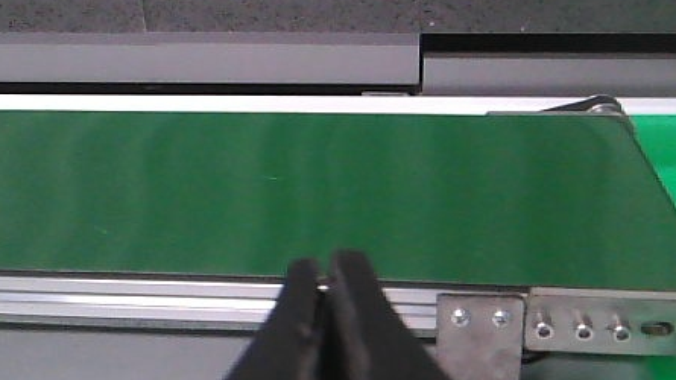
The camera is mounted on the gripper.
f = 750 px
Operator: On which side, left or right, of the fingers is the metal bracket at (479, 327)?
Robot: I'm going with right.
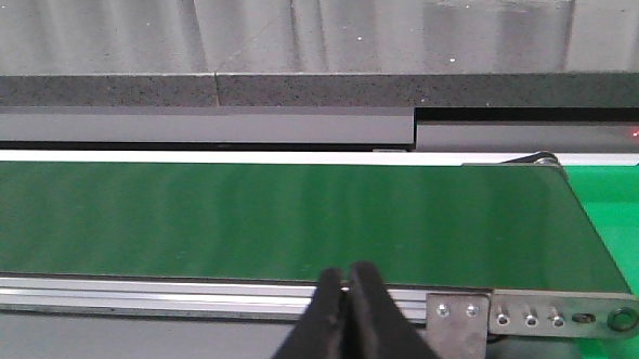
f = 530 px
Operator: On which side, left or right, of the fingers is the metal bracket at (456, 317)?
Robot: I'm going with right.
